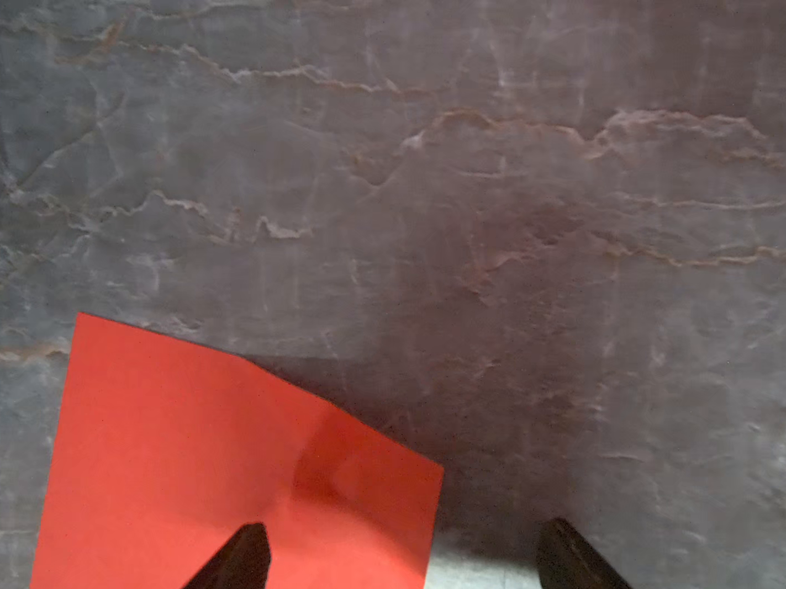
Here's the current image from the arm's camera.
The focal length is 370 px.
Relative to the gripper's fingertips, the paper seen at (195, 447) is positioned 2.4 inches left, 0.4 inches up and 0.8 inches forward.
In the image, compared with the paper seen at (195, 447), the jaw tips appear lower.
